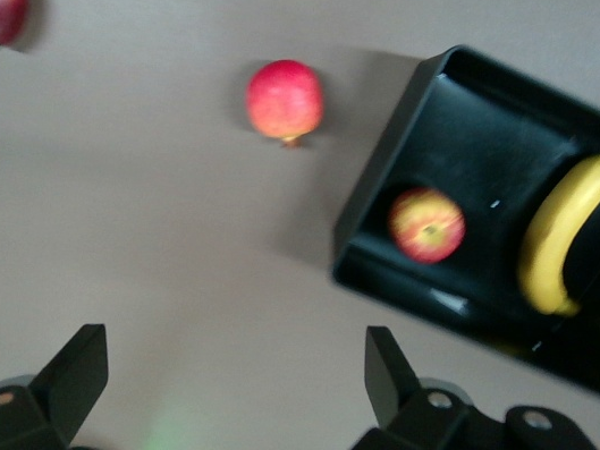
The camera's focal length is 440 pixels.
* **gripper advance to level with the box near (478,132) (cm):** 31.7
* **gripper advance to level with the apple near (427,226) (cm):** 27.4
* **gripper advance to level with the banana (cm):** 29.1
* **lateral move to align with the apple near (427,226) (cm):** right by 17.3
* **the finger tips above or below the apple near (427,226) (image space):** below
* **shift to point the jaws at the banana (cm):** right by 32.1 and up by 0.6
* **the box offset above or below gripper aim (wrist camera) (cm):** up by 9.0
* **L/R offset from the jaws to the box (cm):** right by 24.1
